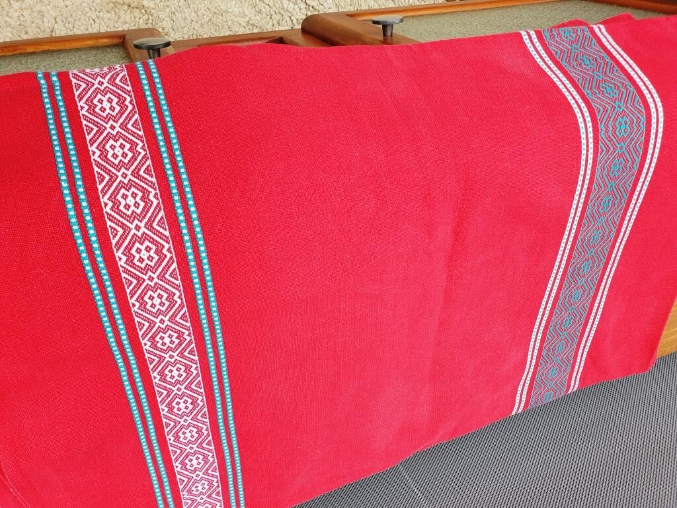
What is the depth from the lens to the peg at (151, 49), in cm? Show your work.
Edges: (133, 46), (171, 43)
True span across the line of sight ≈ 3.5 cm
Span in pixels = √((171 - 133)² + (46 - 43)²) = 38 px
Focal length ≈ 510 px
Distance from the camera = focal length · true span / span in pixels = 510 · 3.5 / 38 = 47.0 cm
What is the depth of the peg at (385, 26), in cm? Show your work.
Edges: (371, 20), (403, 20)
True span across the line of sight ≈ 3.3 cm
Span in pixels = 403 - 371 = 32 px
Distance from the camera = focal length · true span / span in pixels = 510 · 3.3 / 32 = 52.6 cm
